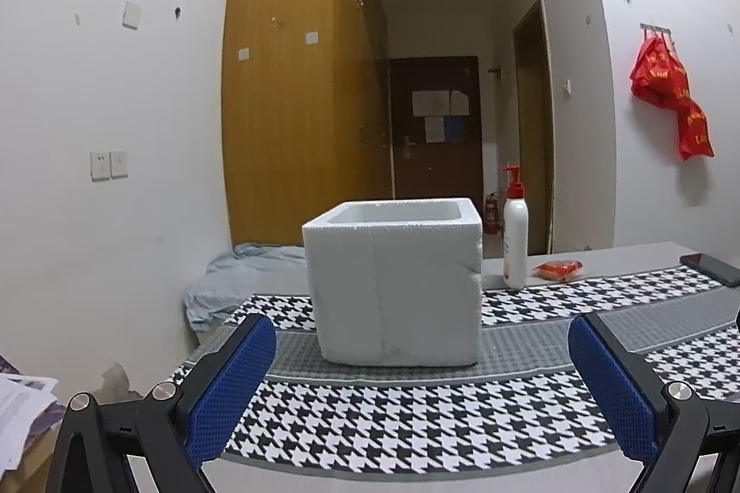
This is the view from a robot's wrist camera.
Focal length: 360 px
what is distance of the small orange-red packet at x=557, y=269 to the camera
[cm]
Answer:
Approx. 58.8 centimeters
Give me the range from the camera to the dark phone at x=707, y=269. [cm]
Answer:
Approx. 50.5 centimeters
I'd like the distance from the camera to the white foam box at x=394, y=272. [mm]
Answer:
Approx. 345 millimeters
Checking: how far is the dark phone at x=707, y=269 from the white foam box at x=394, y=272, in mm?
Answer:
Approx. 595 millimeters
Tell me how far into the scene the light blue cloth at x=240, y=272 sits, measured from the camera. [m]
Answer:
Approx. 1.370 meters
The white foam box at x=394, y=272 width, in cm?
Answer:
Approx. 17.6 centimeters
